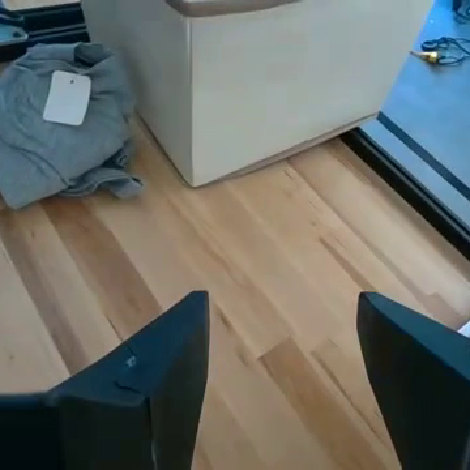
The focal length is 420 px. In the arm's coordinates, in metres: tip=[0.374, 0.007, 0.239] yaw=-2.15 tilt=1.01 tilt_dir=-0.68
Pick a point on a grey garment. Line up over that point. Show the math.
Grey garment: at (38, 157)
Where the gripper would land: (211, 461)
Offset right in the picture ≈ -0.173 m
Offset up in the picture ≈ 0.226 m
Picture right, in the arm's axes = (cos(yaw), sin(yaw)) = (cos(-2.15), sin(-2.15)) = (-0.547, -0.837)
Picture up, in the arm's axes = (-sin(yaw), cos(yaw)) = (0.837, -0.547)
Move = offset right × picture right + offset up × picture up = -0.173 × (-0.547, -0.837) + 0.226 × (0.837, -0.547) = (0.284, 0.021) m
New position = tip + move = (0.374, 0.007) + (0.284, 0.021) = (0.658, 0.028) m
Length of the move = √(0.284² + 0.021²) = 0.285 m
Lined up already (within 0.02 m)? 0.285 ≥ 0.02, so no
